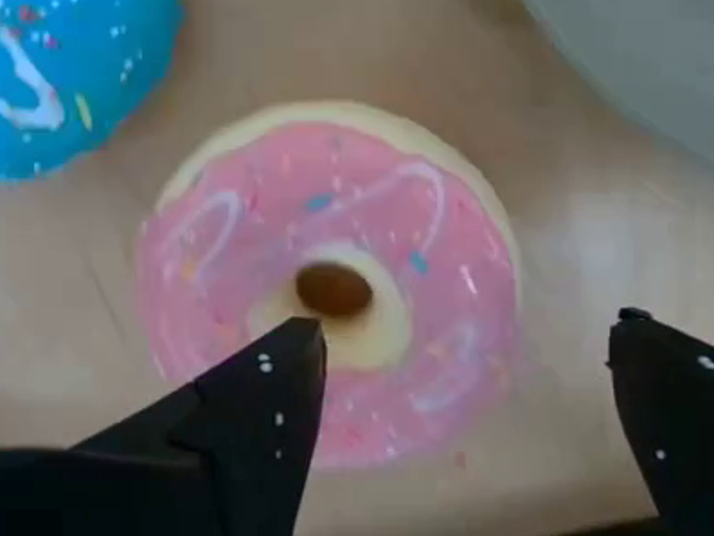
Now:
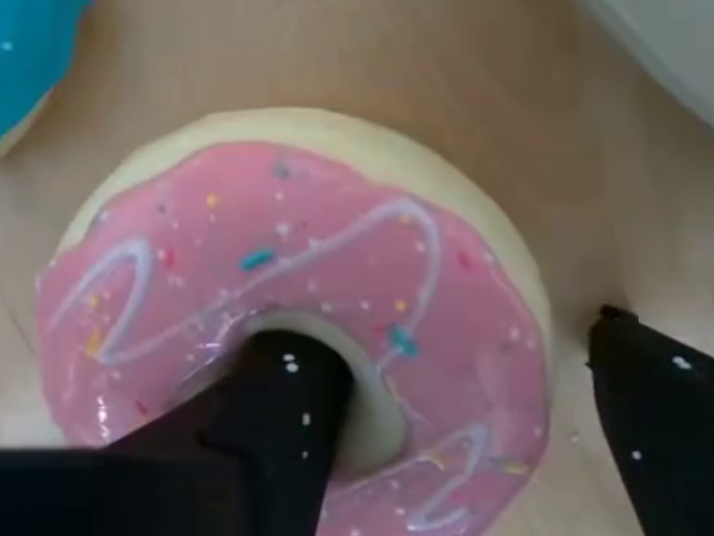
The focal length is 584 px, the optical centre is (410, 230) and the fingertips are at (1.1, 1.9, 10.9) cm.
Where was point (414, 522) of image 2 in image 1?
[420, 403]
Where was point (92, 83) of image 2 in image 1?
[175, 86]
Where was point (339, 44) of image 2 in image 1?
[361, 56]
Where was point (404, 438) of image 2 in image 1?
[413, 337]
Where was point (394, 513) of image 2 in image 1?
[406, 397]
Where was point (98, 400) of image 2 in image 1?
[185, 314]
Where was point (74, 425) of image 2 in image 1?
[165, 335]
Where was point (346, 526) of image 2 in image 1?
[367, 410]
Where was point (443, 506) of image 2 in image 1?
[442, 389]
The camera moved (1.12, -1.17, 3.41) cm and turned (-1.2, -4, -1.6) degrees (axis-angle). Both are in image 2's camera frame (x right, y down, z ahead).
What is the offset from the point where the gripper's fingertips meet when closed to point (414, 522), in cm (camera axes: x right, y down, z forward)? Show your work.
In image 1: (420, 403)
Lens distortion: small
With the camera's turn undone = (420, 403) rotated by (1.2, 4, 1.6) degrees = (456, 391)
Parallax in y = 391 − 522 = -131 px
Pixels from centre = 391 − 230 = 161 px
Depth = (focal length × move down − pixels from centre × move ahead) / parallax = (584 × (-1.17) − 161 × 3.41) / (-131) = (-683.28 − 549.01) / (-131) = -1232.29 / (-131) = 9.4 cm
Right of the camera = (x − centre x) × depth / focal length = (414 − 410) × 9.4 / 584 = 0.1 cm
Down from the camera = (y − centre y) × depth / focal length = (522 − 230) × 9.4 / 584 = 4.7 cm
From the fingertips = (right, down, depth) − fingertips = (0.1, 4.7, 9.4) − (1.1, 1.9, 10.9) = (-1.0, 2.8, -1.5) cm
Would closing now pinch that exact spot? no
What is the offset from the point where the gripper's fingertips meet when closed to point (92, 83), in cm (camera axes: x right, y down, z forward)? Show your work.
In image 1: (175, 86)
Lens distortion: small
With the camera's turn undone = (175, 86) rotated by (1.2, 4, 1.6) degrees = (224, 71)
Parallax in x = 224 − 92 = 132 px
Pixels from centre = 224 − 410 = -186 px
Depth = (focal length × move right − pixels from centre × move ahead) / parallax = (584 × 1.12 − (-186) × 3.41) / 132 = (654.08 − (-634.26)) / 132 = 1288.34 / 132 = 9.8 cm
Right of the camera = (x − centre x) × depth / focal length = (92 − 410) × 9.8 / 584 = -5.3 cm
Down from the camera = (y − centre y) × depth / focal length = (83 − 230) × 9.8 / 584 = -2.5 cm
From the fingertips = (right, down, depth) − fingertips = (-5.3, -2.5, 9.8) − (1.1, 1.9, 10.9) = (-6.4, -4.4, -1.1) cm
Would closing now pinch that exact spot? no
